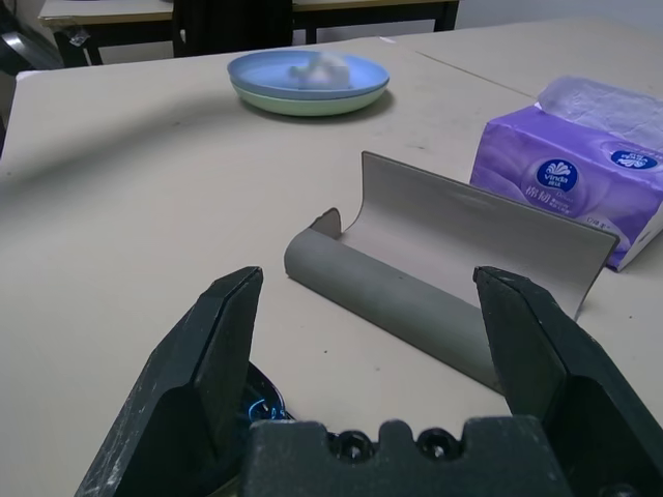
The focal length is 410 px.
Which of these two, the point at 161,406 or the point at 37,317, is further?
the point at 37,317

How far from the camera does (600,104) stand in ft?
0.92

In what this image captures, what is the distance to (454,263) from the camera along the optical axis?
26.3 cm

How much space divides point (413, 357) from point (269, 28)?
105.1cm

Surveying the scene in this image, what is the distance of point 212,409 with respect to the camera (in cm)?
8.3

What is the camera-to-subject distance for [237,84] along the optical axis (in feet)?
1.45

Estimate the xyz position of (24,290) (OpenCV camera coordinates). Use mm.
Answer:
(-175, 22, 234)

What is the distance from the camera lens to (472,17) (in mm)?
1515

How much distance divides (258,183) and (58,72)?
0.43 meters

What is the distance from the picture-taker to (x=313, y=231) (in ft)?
0.79

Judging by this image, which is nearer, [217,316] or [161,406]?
[161,406]

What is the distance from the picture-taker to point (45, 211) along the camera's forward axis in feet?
0.97

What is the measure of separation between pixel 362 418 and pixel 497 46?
2.667 ft

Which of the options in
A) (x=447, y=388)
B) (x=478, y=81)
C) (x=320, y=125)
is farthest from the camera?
(x=478, y=81)

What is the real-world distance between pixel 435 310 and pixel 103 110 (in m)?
0.43

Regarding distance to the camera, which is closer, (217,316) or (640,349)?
(217,316)

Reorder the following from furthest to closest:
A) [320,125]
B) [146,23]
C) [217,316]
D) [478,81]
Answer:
[146,23]
[478,81]
[320,125]
[217,316]

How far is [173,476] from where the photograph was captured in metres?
0.07

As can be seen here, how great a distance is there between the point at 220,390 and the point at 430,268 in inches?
7.65

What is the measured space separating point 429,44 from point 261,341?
74.4 cm

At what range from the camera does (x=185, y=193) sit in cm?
31.9

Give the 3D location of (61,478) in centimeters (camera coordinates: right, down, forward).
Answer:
(-10.3, 8.8, 15.7)

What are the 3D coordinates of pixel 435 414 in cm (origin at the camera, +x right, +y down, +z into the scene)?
(5.0, 7.4, 18.3)
